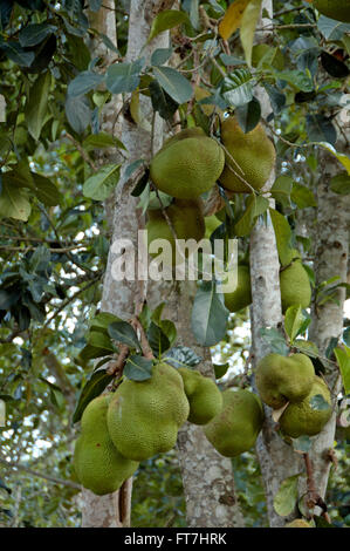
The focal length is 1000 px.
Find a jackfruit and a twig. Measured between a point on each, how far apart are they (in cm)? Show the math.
Jackfruit: pixel (100, 451), depth ≈ 295.3 cm
Twig: pixel (313, 490), depth ≈ 371.4 cm
Difference in the image plane ≈ 78.5 cm
Depth difference = 371.4 - 295.3 = 76.1 cm
Straight-line distance = sqrt(difference in the image plane^2 + depth difference^2) = sqrt(78.5^2 + 76.1^2) = 109.3 cm
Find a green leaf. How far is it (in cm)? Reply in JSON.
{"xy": [38, 104], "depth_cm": 407.3}
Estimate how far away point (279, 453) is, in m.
3.771
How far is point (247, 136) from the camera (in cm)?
330.2
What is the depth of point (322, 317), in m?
4.510
